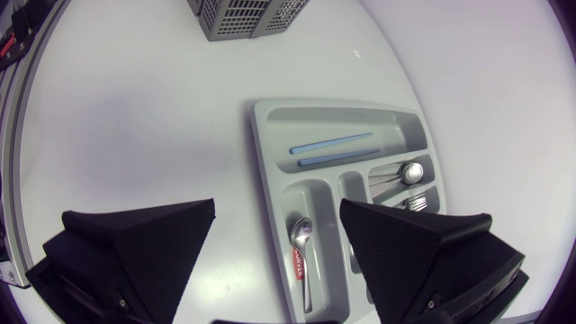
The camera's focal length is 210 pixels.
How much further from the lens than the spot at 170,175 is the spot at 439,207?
Approx. 12.8 cm.

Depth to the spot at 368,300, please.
Approx. 19.0 cm.

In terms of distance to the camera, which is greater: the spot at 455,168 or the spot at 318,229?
The spot at 455,168.

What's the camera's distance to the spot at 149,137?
Approx. 17.7 cm.

